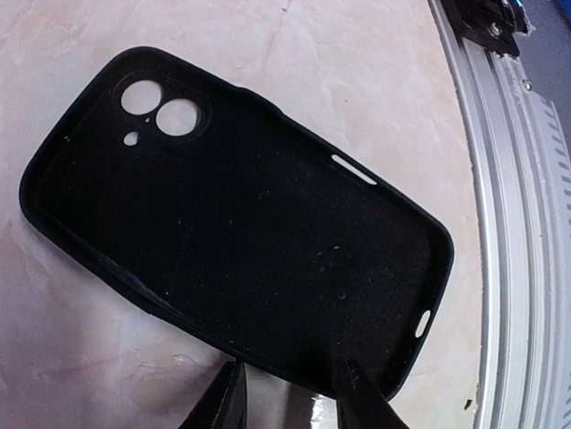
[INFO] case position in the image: (231, 233)
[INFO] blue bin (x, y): Not in frame
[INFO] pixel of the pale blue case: No pale blue case visible
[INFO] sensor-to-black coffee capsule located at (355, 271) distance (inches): No black coffee capsule visible
